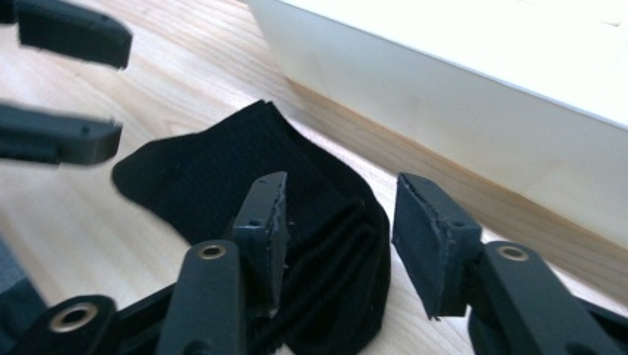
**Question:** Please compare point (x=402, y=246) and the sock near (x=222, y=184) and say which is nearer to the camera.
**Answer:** Point (x=402, y=246)

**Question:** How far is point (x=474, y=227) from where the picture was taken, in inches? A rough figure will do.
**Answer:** Roughly 3 in

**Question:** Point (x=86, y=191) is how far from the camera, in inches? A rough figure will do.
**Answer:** Roughly 8 in

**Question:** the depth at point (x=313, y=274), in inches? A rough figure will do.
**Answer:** Roughly 6 in

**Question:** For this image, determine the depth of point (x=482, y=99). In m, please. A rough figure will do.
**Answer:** Roughly 0.11 m

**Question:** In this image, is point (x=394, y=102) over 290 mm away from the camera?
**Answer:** No

